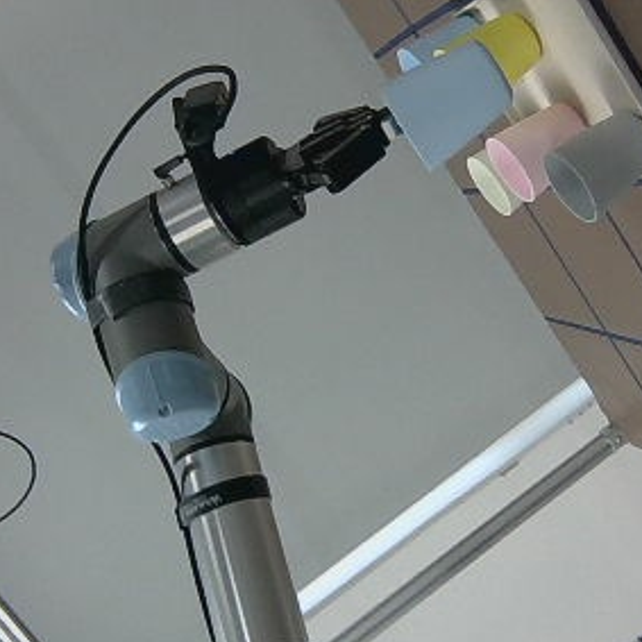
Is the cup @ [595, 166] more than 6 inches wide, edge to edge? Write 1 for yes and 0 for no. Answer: 0
